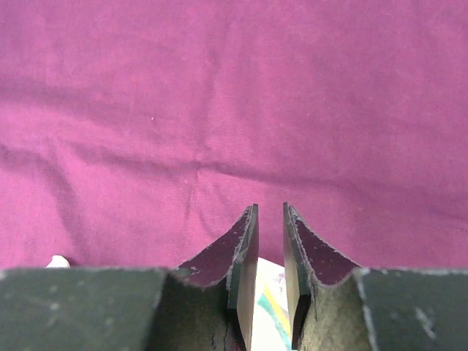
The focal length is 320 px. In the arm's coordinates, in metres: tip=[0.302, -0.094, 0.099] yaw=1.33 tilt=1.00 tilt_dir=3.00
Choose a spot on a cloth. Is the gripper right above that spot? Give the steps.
Cloth: pixel (383, 112)
Spot straight below the gripper: (289, 211)
Gap right in the image ≈ 0.071 m
Gap up in the image ≈ 0.073 m
Image right, in the arm's axes = (cos(yaw), sin(yaw)) = (cos(1.33), sin(1.33)) = (0.238, 0.971)
Image up, in the arm's axes = (-sin(yaw), cos(yaw)) = (-0.971, 0.238)
Move = gap right * image right + gap up * image up = 0.071 * (0.238, 0.971) + 0.073 * (-0.971, 0.238) = (-0.054, 0.086) m
Target = tip + move = (0.302, -0.094) + (-0.054, 0.086) = (0.248, -0.008) m
Length of the move = sqrt((-0.054)^2 + 0.086^2) = 0.102 m
Lined up (within 0.02 m)? 0.102 >= 0.02, so no
